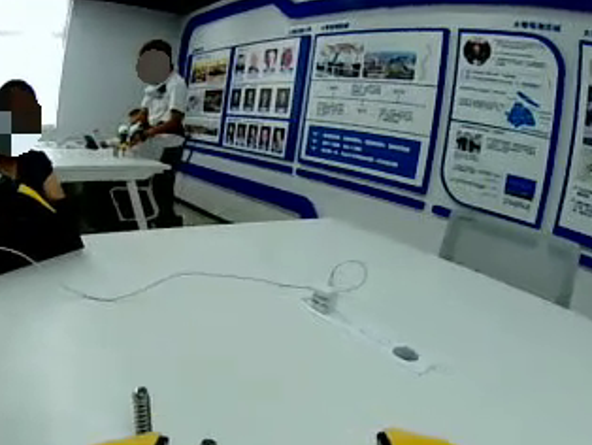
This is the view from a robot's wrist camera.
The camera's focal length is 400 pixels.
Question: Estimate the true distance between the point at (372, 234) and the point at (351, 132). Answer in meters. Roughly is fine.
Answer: It's about 1.6 m.

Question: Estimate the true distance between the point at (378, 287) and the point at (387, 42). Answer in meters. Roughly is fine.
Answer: It's about 2.2 m.

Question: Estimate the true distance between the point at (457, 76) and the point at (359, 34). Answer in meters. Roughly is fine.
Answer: It's about 0.9 m.

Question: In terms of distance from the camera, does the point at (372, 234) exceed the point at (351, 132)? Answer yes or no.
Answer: no

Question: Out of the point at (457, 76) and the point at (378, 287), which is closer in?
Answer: It's the point at (378, 287).

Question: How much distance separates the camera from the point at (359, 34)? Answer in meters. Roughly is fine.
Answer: Looks like 2.6 m.

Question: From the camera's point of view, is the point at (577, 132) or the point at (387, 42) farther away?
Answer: The point at (387, 42), by depth.

